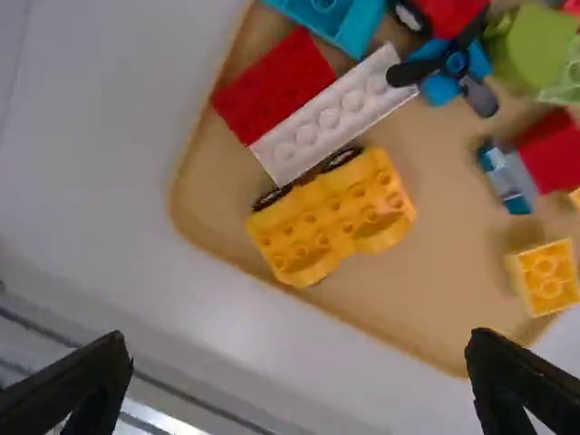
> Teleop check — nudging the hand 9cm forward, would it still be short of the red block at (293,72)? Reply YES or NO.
YES
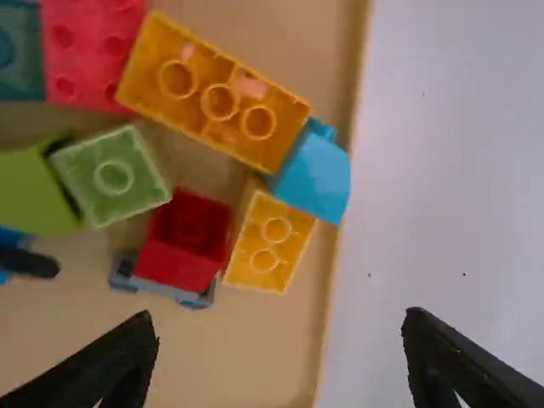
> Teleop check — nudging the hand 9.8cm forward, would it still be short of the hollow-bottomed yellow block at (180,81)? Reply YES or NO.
NO
